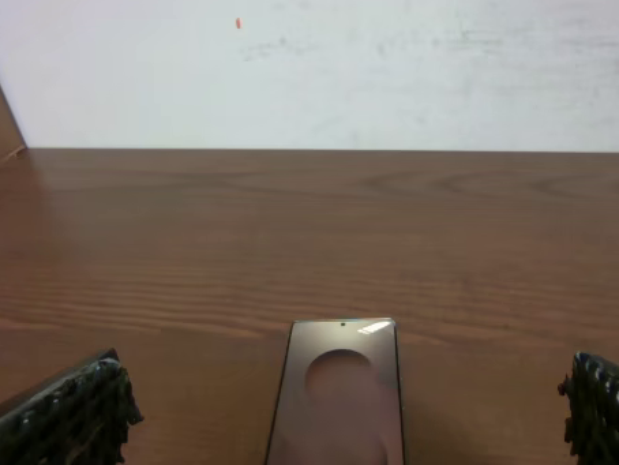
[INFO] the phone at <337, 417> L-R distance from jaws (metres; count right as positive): -0.014
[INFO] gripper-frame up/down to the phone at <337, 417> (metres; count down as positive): 0.154
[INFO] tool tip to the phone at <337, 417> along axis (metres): 0.118
